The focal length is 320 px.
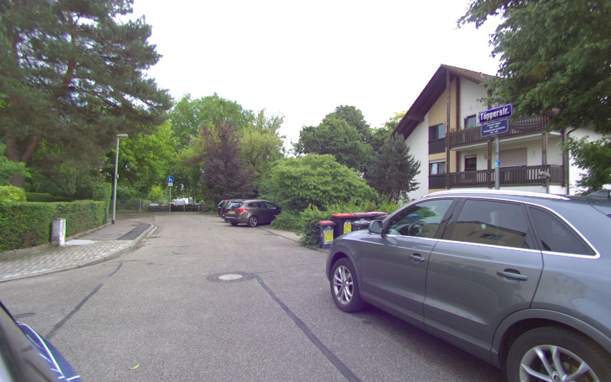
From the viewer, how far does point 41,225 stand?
822 cm

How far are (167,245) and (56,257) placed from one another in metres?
3.37

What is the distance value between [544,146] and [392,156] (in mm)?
8406

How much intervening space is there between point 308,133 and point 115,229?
80.5ft

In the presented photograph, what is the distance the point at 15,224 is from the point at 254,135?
28.2 metres

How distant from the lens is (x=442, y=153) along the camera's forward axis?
25.1 m

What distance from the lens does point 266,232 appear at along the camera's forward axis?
15.8 meters

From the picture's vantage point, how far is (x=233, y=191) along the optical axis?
31027 millimetres

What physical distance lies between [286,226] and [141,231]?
275 inches

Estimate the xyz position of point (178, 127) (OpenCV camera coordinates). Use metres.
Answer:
(-19.27, -9.44, 48.31)

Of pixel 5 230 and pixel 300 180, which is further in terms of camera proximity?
pixel 300 180

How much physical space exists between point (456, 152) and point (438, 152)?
1800 millimetres

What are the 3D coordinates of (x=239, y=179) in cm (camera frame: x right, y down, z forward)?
(-637, -110, 3084)

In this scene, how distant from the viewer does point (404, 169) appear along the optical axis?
21.5m

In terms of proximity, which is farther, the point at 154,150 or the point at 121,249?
the point at 154,150

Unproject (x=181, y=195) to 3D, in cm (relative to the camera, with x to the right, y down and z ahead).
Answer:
(-2206, 71, 5667)

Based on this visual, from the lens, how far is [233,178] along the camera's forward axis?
31.1m

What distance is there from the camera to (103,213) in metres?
14.7

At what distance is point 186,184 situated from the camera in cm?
5781

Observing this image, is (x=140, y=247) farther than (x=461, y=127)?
No

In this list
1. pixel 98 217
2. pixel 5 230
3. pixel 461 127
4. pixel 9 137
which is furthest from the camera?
pixel 461 127

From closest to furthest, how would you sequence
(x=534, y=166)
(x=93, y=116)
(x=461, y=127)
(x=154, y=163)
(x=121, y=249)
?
(x=121, y=249)
(x=534, y=166)
(x=93, y=116)
(x=461, y=127)
(x=154, y=163)

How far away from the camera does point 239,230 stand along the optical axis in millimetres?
16404
